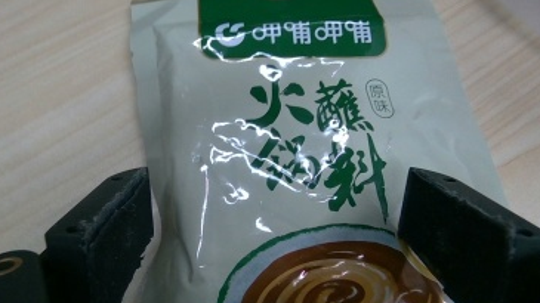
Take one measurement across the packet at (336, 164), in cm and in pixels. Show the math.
Real size ≈ 12.4 cm
Edges: (149, 166), (492, 163)
Apparent size = √((492 − 149)² + (166 − 163)²) = 343 px
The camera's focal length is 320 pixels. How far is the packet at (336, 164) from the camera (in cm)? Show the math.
Distance from the camera = focal length × real size ÷ apparent size = 320 × 12.4 ÷ 343 = 11.6 cm
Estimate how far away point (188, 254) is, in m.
0.097
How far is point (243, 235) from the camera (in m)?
0.099
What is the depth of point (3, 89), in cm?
12.7
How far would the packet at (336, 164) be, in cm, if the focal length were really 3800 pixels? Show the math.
Distance from the camera = focal length × real size ÷ apparent size = 3800 × 12.4 ÷ 343 = 137.4 cm
